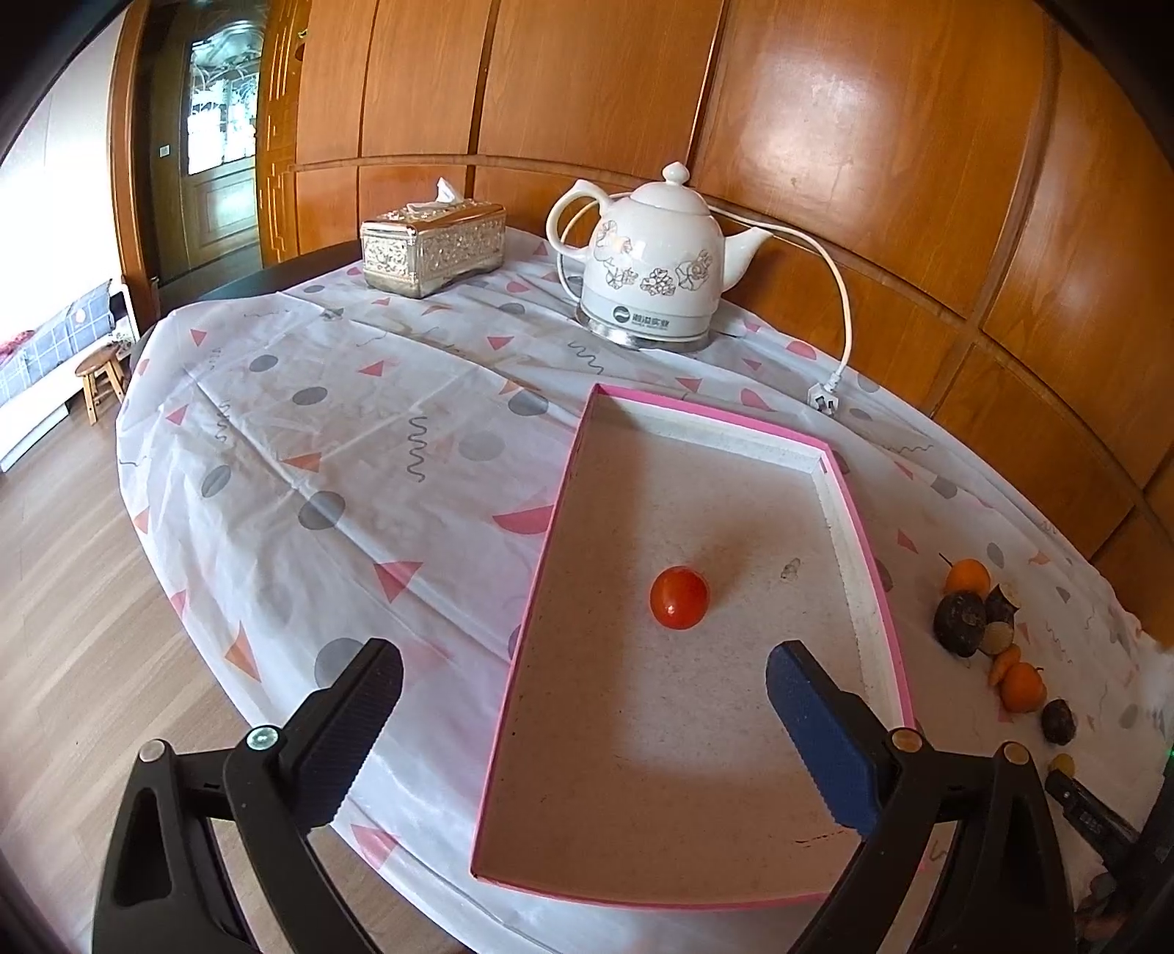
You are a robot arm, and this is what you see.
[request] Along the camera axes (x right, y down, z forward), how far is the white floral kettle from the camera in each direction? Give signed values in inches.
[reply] [2.8, -9.2, 14.6]
